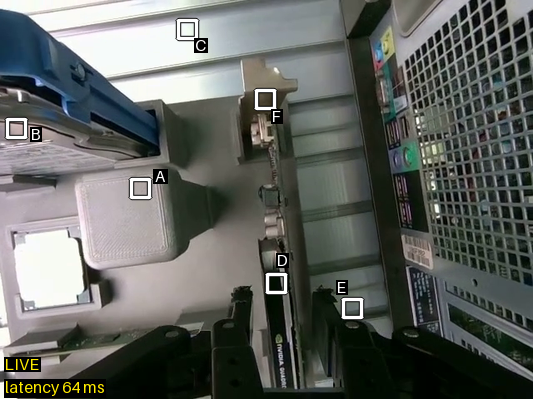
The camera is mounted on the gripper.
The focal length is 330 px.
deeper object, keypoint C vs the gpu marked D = keypoint C
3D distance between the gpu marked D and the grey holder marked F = 8.6 centimetres
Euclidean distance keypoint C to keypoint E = 23.6 centimetres
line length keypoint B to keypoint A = 5.4 centimetres
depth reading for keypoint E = 23.8 centimetres
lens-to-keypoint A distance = 9.5 centimetres
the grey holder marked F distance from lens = 12.8 centimetres
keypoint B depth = 10.9 centimetres
